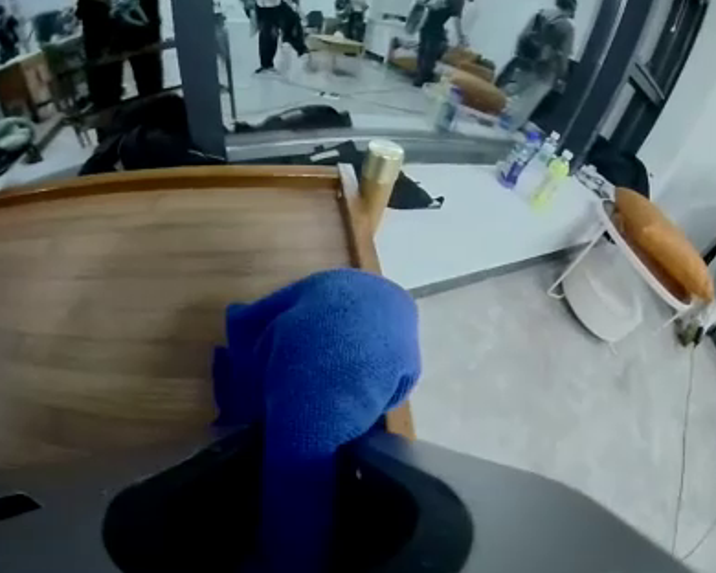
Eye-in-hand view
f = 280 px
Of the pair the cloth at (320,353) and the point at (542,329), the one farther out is the point at (542,329).
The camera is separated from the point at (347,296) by 102 millimetres.
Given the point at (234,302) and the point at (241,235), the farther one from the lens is the point at (241,235).
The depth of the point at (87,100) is 644 millimetres.
